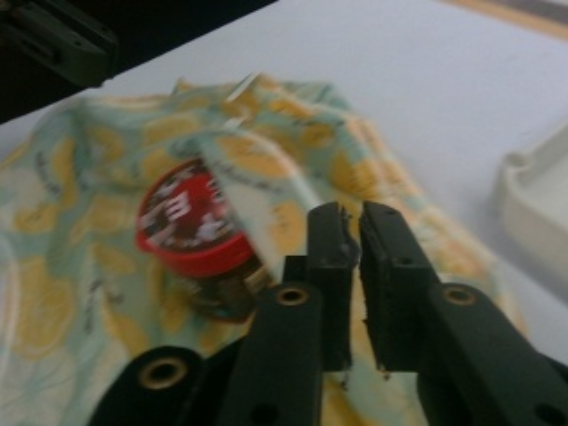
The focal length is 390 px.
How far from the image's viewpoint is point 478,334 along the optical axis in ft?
0.19

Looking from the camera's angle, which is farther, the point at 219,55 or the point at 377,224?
the point at 219,55

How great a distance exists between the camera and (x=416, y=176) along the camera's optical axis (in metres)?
0.27

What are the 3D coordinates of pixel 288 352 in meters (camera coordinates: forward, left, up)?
(0.056, -0.001, -0.020)

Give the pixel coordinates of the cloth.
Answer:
[316,134]

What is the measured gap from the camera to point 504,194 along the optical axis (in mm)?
210

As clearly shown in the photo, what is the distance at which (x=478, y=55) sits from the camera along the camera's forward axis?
34.1 cm

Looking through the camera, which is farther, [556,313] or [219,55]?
[219,55]

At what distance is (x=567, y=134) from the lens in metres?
0.23

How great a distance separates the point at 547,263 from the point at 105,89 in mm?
431

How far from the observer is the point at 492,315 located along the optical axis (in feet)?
0.20

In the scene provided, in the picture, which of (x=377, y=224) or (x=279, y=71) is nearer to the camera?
(x=377, y=224)

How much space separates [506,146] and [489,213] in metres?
0.07

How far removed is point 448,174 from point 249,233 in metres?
0.16

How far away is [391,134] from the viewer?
300 millimetres

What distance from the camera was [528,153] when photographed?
0.21 meters

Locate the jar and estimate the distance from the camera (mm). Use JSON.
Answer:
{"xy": [192, 233], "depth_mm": 177}

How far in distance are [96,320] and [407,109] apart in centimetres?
27.0

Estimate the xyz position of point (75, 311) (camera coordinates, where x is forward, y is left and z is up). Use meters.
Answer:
(0.233, 0.120, -0.057)
